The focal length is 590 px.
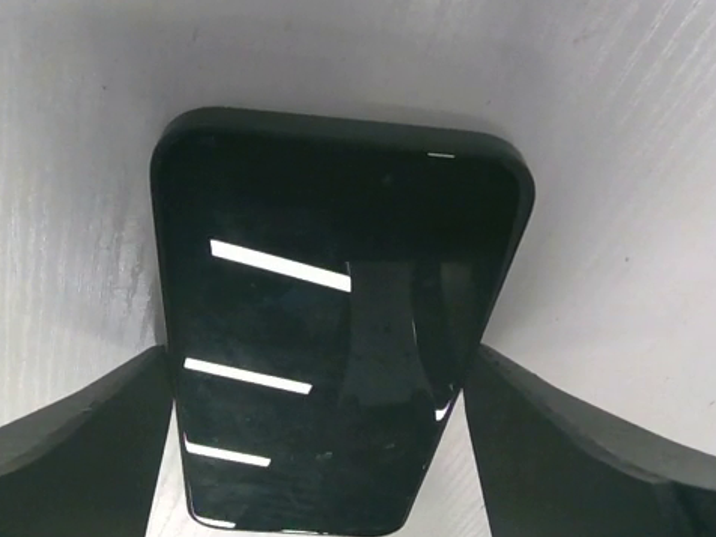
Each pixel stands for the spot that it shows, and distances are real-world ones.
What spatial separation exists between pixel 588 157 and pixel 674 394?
86 millimetres

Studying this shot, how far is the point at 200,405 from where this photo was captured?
14.0cm

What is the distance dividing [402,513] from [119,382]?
101 millimetres

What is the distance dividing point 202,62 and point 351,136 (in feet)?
0.094

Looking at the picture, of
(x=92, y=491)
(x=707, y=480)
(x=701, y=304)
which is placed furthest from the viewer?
(x=701, y=304)

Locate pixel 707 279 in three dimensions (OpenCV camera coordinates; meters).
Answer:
(0.080, 0.003, 0.139)

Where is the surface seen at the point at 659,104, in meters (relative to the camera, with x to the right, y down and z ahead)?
(0.055, -0.030, 0.111)

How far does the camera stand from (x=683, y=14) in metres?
0.102

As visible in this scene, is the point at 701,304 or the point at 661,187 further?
the point at 701,304

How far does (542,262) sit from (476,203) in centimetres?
3.2

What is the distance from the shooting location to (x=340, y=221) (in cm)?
11.1

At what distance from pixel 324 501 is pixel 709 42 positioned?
0.142m

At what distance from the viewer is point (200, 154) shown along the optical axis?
10.2cm

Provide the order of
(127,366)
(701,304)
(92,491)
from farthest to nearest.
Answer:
(701,304), (127,366), (92,491)

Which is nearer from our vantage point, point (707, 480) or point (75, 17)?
point (707, 480)

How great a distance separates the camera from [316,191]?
10.7 cm

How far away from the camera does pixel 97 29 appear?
96mm

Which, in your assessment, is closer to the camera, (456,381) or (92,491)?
(92,491)

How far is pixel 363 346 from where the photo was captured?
131 millimetres

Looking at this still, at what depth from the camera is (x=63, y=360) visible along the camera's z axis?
145 millimetres

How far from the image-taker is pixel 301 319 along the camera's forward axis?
0.125 meters

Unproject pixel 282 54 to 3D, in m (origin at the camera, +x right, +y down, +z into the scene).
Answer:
(-0.013, -0.037, 0.101)

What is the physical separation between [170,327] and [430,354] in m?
0.058
